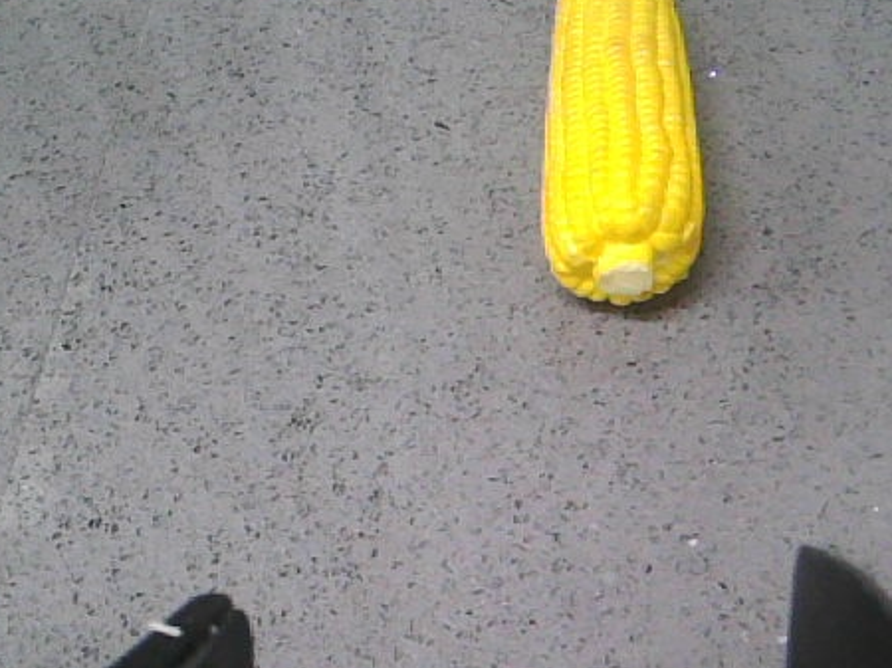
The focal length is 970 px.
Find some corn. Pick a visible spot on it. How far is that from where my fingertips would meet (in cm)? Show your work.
Where the fingertips would meet: at (532, 659), depth ≈ 11.7 cm
Corn: at (621, 201), depth ≈ 28.5 cm
Ahead = object depth − fingertip depth = 28.5 − 11.7 = 16.8 cm
Right of the fingertips ≈ 3.0 cm
Down from the fingertips ≈ -8.7 cm
Distance = √(ahead² + right² + down²) = √(16.8² + 3.0² + (-8.7)²) = 19.2 cm
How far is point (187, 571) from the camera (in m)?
0.27
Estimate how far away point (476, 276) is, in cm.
32.8
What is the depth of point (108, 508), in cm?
28.4
